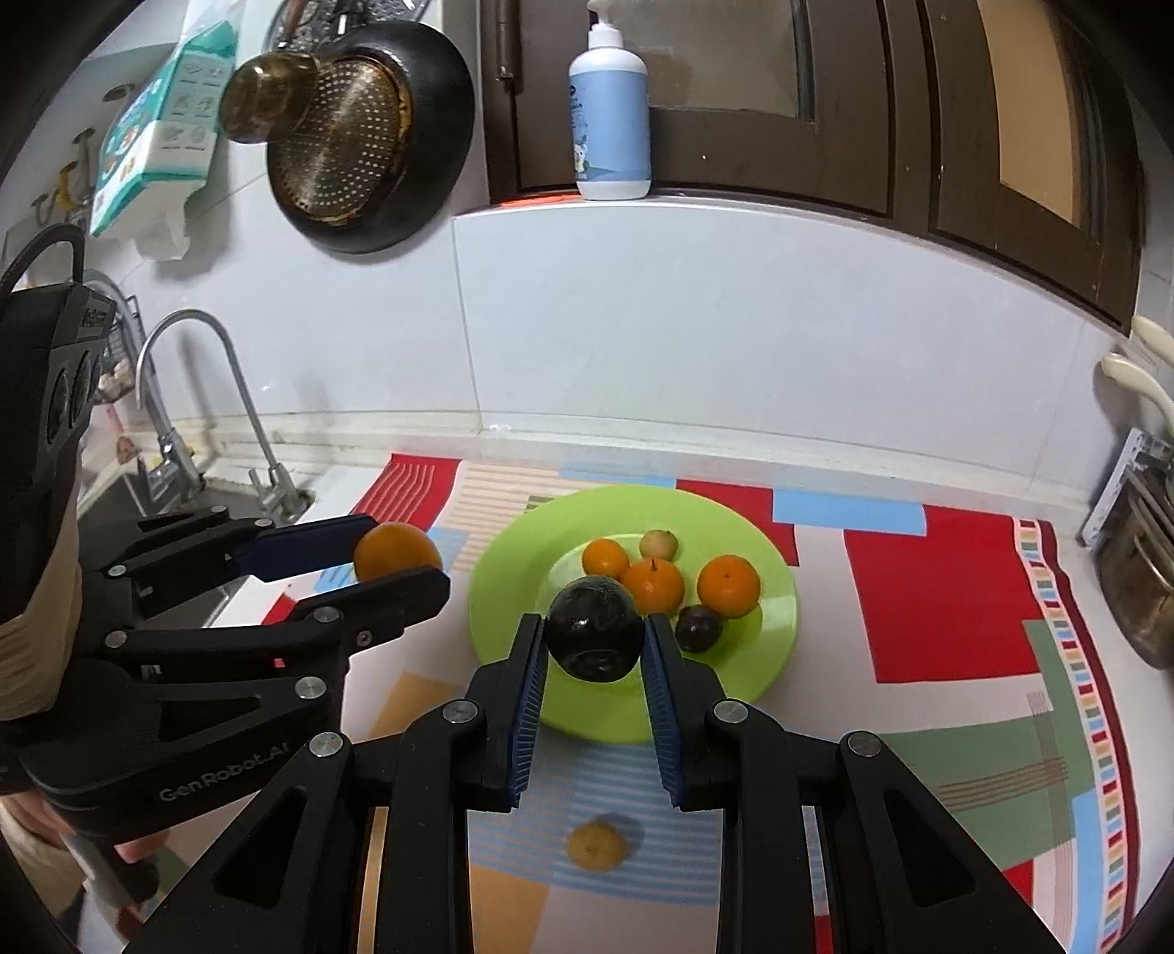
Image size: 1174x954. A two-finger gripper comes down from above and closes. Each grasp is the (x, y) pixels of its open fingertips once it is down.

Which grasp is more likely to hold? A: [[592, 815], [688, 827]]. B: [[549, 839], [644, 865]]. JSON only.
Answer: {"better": "B", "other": "slips"}

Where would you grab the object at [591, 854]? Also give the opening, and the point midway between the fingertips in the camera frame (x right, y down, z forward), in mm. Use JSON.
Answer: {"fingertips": [[549, 859], [646, 839]], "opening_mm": 49, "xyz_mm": [2, 167, 173]}

